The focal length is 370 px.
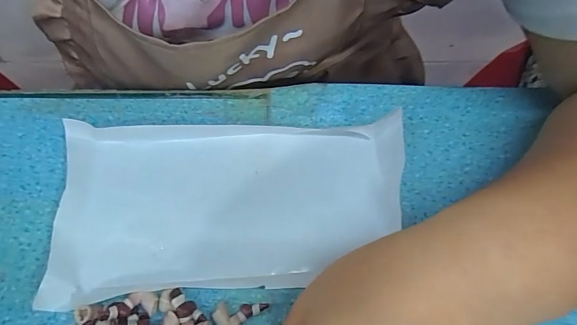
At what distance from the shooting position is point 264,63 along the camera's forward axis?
27.4 cm

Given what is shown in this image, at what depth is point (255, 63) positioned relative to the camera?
0.889 feet

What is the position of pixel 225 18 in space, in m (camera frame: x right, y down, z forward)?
(-0.048, -0.107, 0.278)

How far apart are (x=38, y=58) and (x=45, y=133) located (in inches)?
40.64

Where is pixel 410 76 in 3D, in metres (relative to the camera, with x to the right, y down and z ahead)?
(0.134, -0.095, 0.422)

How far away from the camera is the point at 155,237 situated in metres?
0.207

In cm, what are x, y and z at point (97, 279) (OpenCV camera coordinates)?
(-10.5, 6.4, 19.3)

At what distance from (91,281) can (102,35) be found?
173 millimetres

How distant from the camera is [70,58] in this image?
31.3cm

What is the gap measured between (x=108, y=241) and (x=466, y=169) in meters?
0.224

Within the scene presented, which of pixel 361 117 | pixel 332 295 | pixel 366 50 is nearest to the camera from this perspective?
pixel 332 295

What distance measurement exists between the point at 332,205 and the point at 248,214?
50 mm

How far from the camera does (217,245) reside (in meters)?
0.205

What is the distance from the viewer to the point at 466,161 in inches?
9.78

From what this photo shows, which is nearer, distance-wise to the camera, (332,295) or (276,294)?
(332,295)

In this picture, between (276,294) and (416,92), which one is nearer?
(276,294)

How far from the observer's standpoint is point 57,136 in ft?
0.763

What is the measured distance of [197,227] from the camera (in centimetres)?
21.1

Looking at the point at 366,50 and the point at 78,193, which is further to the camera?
the point at 366,50

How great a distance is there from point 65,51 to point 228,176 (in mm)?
202

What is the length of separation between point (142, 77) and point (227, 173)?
11.1 cm

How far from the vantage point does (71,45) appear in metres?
0.293

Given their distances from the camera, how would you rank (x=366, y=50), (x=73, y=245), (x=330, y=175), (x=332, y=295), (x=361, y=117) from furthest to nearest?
(x=366, y=50)
(x=361, y=117)
(x=330, y=175)
(x=73, y=245)
(x=332, y=295)
